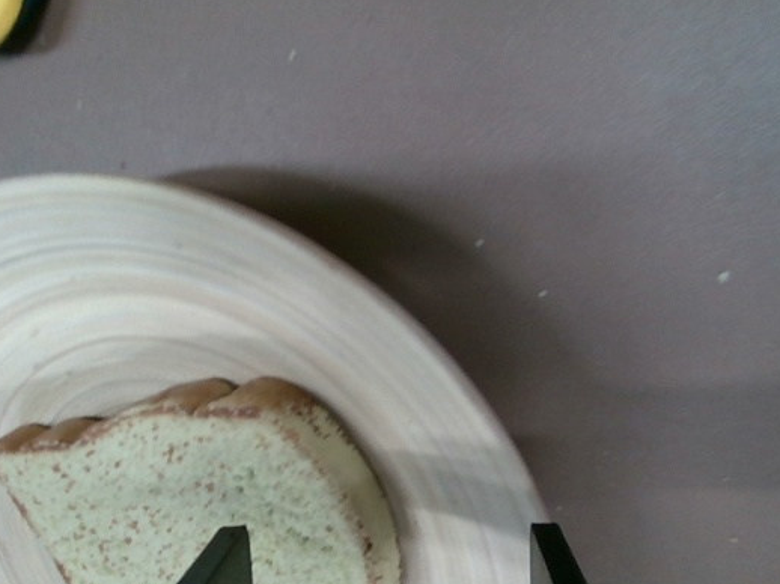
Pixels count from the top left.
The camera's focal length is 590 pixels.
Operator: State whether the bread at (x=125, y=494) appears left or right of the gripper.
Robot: Compared with the jaws, the bread at (x=125, y=494) is off to the left.
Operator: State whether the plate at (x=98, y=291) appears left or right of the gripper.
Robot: Compared with the jaws, the plate at (x=98, y=291) is off to the left.
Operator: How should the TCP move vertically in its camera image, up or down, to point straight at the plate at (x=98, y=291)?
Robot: For pointing at the plate at (x=98, y=291), the required shift in the wrist image is up.
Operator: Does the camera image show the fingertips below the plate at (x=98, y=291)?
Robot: Yes.
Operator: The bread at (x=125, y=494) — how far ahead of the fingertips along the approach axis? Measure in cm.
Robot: The remaining forward travel before the fingers are even with the bread at (x=125, y=494) is 4.5 cm.
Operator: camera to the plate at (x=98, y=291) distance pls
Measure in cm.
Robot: Looking through the camera, the plate at (x=98, y=291) is about 19.6 cm away.
